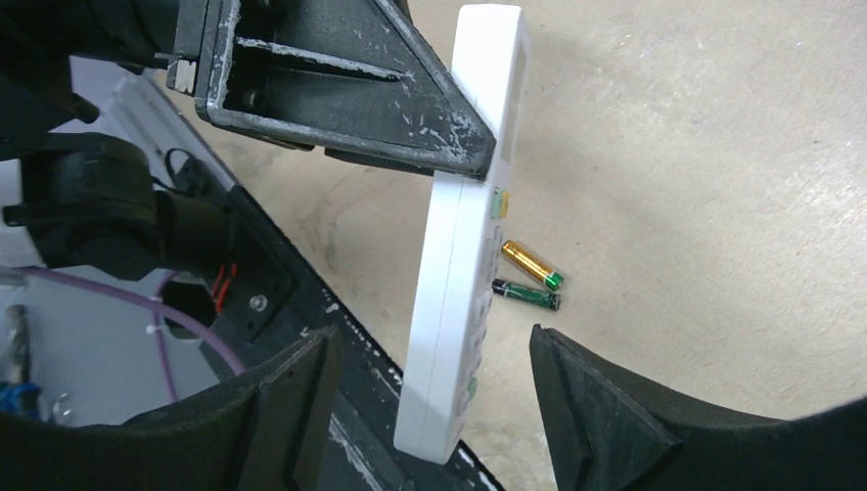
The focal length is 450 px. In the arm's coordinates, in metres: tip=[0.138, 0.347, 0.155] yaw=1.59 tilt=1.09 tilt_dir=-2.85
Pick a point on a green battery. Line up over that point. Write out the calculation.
Green battery: at (507, 288)
Going straight down, the gripper lands at: (436, 330)
Error right in the picture ≈ -0.018 m (measured parallel to the ground, though from here the point appears right of the landing spot)
Error up in the picture ≈ 0.029 m
Picture right, in the arm's axes = (cos(yaw), sin(yaw)) = (cos(1.59), sin(1.59)) = (-0.019, 1.000)
Picture up, in the arm's axes = (-sin(yaw), cos(yaw)) = (-1.000, -0.019)
Move = error right × picture right + error up × picture up = -0.018 × (-0.019, 1.000) + 0.029 × (-1.000, -0.019) = (-0.029, -0.019) m
New position = tip + move = (0.138, 0.347) + (-0.029, -0.019) = (0.109, 0.328) m
Distance to move = √((-0.029)² + (-0.019)²) = 0.035 m
Lined up to begin with (within 0.02 m)? 0.035 ≥ 0.02, so no
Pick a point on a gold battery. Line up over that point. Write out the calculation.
Gold battery: at (518, 255)
Going straight down, the gripper lands at: (436, 330)
Error right in the picture ≈ -0.011 m (measured parallel to the ground, though from here the point appears right of the landing spot)
Error up in the picture ≈ 0.050 m
Picture right, in the arm's axes = (cos(yaw), sin(yaw)) = (cos(1.59), sin(1.59)) = (-0.019, 1.000)
Picture up, in the arm's axes = (-sin(yaw), cos(yaw)) = (-1.000, -0.019)
Move = error right × picture right + error up × picture up = -0.011 × (-0.019, 1.000) + 0.050 × (-1.000, -0.019) = (-0.050, -0.012) m
New position = tip + move = (0.138, 0.347) + (-0.050, -0.012) = (0.088, 0.335) m
Distance to move = √((-0.050)² + (-0.012)²) = 0.051 m
Lined up to begin with (within 0.02 m)? 0.051 ≥ 0.02, so no
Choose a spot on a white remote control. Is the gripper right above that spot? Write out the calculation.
White remote control: at (492, 50)
Going straight down, the gripper lands at: (436, 330)
Error right in the picture ≈ 0.031 m
Error up in the picture ≈ 0.081 m
Picture right, in the arm's axes = (cos(yaw), sin(yaw)) = (cos(1.59), sin(1.59)) = (-0.019, 1.000)
Picture up, in the arm's axes = (-sin(yaw), cos(yaw)) = (-1.000, -0.019)
Move = error right × picture right + error up × picture up = 0.031 × (-0.019, 1.000) + 0.081 × (-1.000, -0.019) = (-0.082, 0.029) m
New position = tip + move = (0.138, 0.347) + (-0.082, 0.029) = (0.056, 0.376) m
Distance to move = √((-0.082)² + 0.029²) = 0.087 m
Lined up (within 0.02 m)? 0.087 ≥ 0.02, so no
